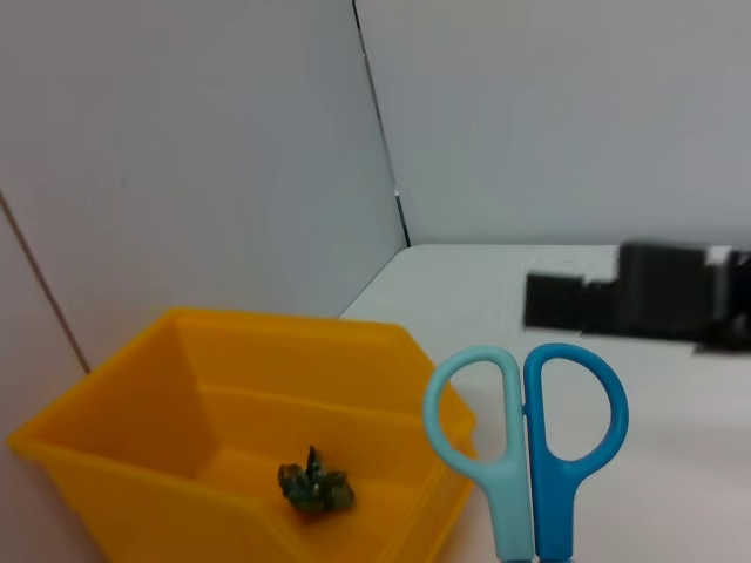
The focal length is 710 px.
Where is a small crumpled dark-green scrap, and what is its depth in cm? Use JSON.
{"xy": [316, 486], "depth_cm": 43.8}
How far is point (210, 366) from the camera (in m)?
0.48
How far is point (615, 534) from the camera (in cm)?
38.7
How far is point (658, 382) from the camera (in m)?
0.48
